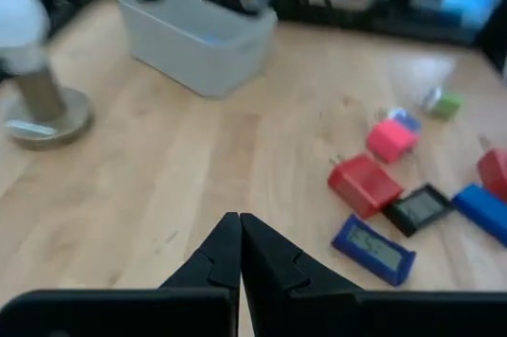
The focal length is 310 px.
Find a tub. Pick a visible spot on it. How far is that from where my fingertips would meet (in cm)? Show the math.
Where the fingertips would meet: at (237, 223), depth ≈ 11.0 cm
Tub: at (197, 39), depth ≈ 36.3 cm
Ahead = object depth - fingertip depth = 36.3 - 11.0 = 25.3 cm
Right of the fingertips ≈ -2.4 cm
Down from the fingertips ≈ -17.4 cm
Straight-line distance = √(ahead² + right² + down²) = √(25.3² + (-2.4)² + (-17.4)²) = 30.8 cm
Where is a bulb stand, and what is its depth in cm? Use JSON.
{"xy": [45, 115], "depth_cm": 34.2}
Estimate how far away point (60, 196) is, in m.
0.308
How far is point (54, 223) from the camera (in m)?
0.289
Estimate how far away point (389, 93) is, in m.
0.460
